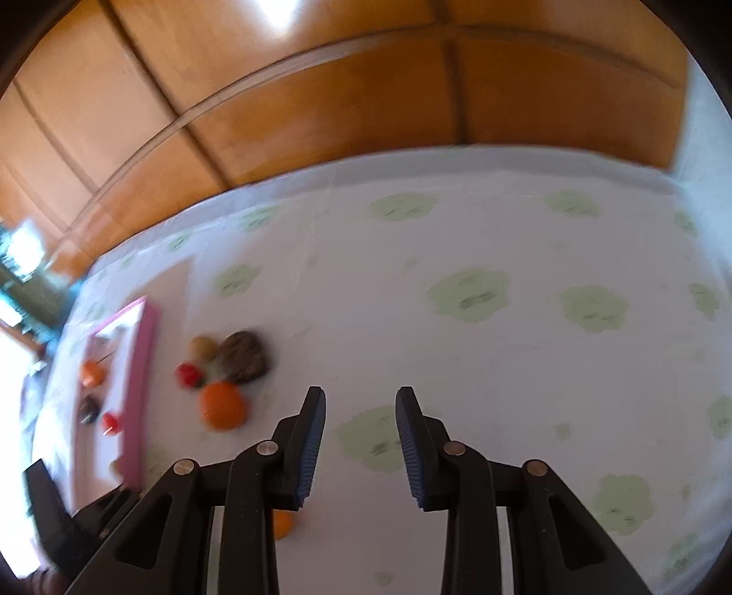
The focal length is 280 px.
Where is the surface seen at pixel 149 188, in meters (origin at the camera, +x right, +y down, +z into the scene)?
(-0.428, -0.265, 0.405)

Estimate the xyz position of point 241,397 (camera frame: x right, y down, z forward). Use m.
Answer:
(-0.091, 0.060, 0.196)

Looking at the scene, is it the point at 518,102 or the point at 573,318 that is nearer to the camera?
the point at 573,318

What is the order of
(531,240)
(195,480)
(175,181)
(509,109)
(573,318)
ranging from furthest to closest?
(175,181) → (509,109) → (531,240) → (573,318) → (195,480)

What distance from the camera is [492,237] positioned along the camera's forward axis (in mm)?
217

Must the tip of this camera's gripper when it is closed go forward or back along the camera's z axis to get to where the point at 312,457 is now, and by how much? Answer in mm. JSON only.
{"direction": "back", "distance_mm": 46}

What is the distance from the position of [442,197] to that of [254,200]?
10.02 inches

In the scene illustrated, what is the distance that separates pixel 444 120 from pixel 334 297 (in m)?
0.27

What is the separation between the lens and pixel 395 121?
0.959 feet

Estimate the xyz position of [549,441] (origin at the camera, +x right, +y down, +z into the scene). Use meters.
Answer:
(0.120, 0.078, 0.136)

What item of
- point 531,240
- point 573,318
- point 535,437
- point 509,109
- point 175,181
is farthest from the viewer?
point 175,181

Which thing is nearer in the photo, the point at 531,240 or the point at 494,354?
the point at 494,354

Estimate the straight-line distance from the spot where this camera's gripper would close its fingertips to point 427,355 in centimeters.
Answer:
7.5

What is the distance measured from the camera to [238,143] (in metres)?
0.34

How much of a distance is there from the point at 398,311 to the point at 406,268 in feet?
0.13

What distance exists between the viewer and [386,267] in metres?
0.23

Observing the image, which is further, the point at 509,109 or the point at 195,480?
the point at 509,109

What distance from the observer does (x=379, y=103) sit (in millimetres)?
271

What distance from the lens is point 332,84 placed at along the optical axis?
25.2cm

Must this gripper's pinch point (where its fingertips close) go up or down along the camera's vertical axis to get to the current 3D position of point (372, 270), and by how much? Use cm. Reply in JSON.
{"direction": "up", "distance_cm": 7.8}

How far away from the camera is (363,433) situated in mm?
175

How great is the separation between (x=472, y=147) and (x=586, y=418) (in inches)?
12.51

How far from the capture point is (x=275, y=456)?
73mm

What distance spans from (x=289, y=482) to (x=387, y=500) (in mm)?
114

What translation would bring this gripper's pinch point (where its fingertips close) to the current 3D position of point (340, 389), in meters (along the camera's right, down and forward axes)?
(-0.015, 0.013, 0.066)

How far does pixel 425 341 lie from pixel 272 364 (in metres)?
0.12

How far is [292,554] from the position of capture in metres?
0.14
